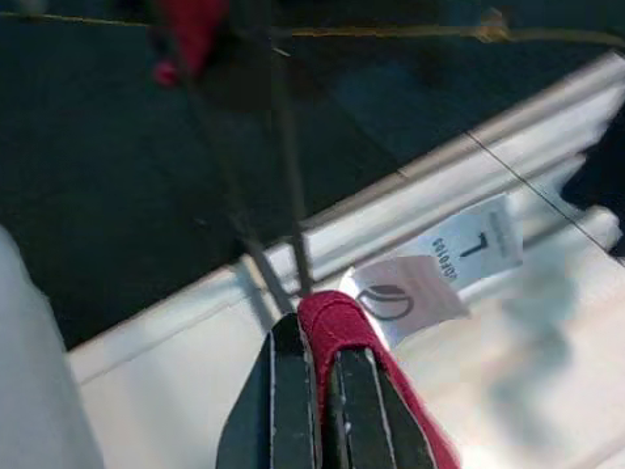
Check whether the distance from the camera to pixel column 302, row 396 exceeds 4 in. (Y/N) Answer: N
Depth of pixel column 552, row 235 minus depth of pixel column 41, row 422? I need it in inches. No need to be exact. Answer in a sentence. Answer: It's 17 in deeper.
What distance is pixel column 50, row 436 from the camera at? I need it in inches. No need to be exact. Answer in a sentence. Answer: I'd say 23 in.
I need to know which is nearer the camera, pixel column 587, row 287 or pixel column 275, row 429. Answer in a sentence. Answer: I'd say pixel column 275, row 429.
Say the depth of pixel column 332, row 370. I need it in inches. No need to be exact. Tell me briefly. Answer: About 3 in from the camera.
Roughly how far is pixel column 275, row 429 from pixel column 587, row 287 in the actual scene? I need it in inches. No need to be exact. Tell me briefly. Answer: Approximately 40 in.
